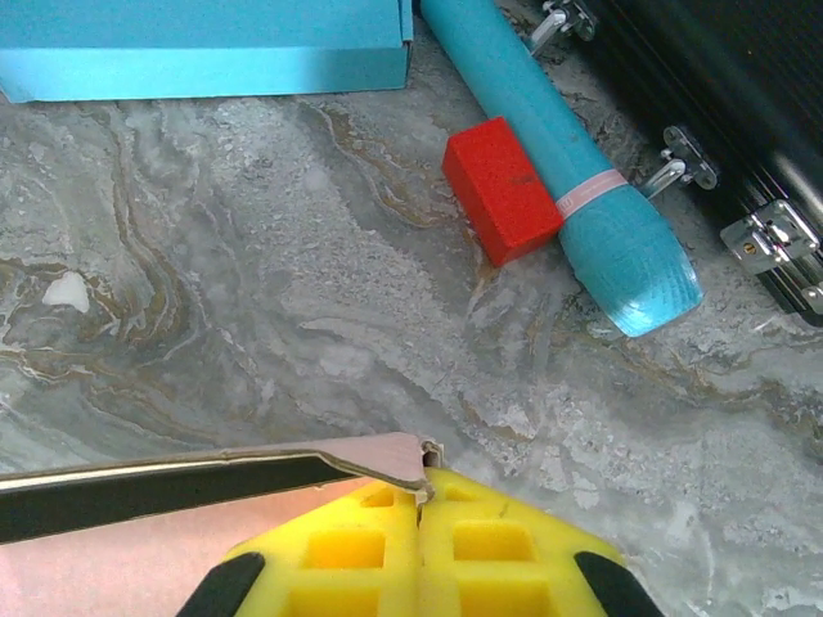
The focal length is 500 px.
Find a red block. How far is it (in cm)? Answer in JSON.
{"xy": [490, 172], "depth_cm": 22.7}
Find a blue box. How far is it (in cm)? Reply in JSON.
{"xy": [67, 50], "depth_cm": 22.5}
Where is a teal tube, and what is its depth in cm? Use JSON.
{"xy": [624, 251], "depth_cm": 21.0}
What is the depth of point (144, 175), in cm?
24.7
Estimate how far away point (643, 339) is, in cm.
24.5
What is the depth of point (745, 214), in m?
0.23
